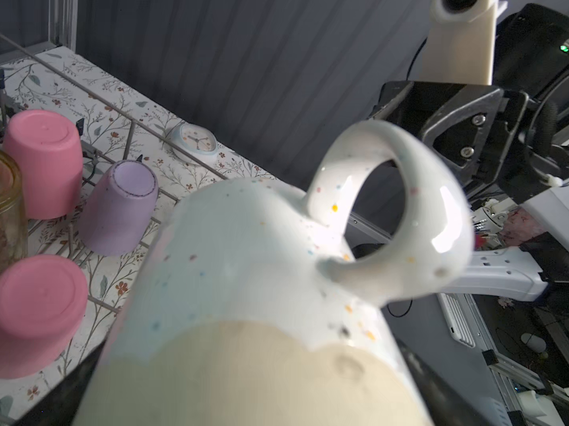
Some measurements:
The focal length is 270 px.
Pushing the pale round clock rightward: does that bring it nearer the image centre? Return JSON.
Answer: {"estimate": "yes"}
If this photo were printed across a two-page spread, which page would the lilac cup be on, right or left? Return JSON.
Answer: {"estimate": "left"}
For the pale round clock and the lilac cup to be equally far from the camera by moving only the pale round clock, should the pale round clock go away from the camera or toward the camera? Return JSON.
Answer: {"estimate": "toward the camera"}
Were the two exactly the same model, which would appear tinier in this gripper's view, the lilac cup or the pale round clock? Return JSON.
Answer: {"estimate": "the pale round clock"}
